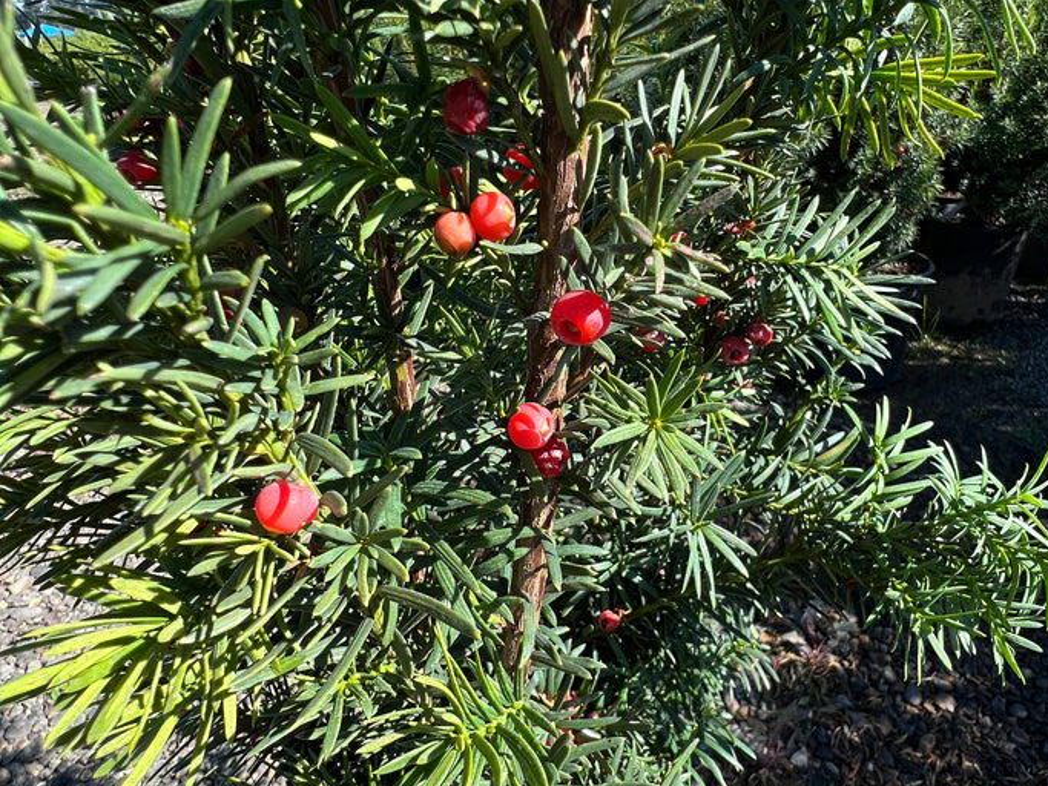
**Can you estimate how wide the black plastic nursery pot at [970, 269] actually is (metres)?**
0.25 m

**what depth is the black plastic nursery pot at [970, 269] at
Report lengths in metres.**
2.37 m

